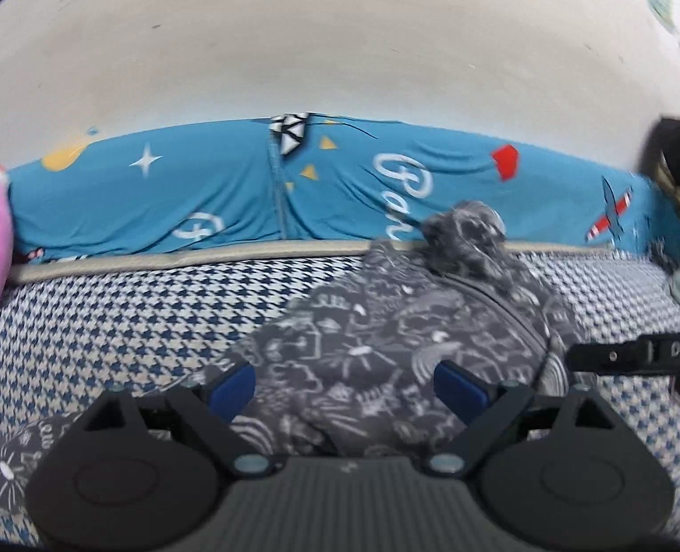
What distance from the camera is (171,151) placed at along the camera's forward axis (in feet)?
1.247

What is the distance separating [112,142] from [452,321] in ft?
1.640

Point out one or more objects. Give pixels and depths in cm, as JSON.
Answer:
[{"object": "blue-and-white houndstooth bedcover", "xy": [133, 324], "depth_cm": 30.4}, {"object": "teal printed bedding", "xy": [173, 196], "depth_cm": 39.3}, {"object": "grey patterned garment", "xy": [412, 333], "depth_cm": 23.2}]

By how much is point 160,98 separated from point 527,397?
0.560 metres

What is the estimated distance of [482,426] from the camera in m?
0.069

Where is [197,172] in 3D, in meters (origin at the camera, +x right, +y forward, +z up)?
(-0.187, 0.390, 0.138)

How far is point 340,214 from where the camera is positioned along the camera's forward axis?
1.417 ft

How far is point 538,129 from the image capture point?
490 mm

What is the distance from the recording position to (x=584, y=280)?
40.8 centimetres

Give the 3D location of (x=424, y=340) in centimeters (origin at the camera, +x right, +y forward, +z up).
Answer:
(5.8, 21.7, -4.4)

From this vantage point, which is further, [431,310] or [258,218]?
[258,218]

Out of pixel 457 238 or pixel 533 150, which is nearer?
pixel 457 238

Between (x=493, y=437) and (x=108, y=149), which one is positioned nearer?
(x=493, y=437)

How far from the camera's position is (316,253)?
422 mm

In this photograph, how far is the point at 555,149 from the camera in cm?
50.9

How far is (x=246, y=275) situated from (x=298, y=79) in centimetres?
30.1

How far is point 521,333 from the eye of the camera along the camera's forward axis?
207mm

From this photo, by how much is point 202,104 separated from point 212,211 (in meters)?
0.182
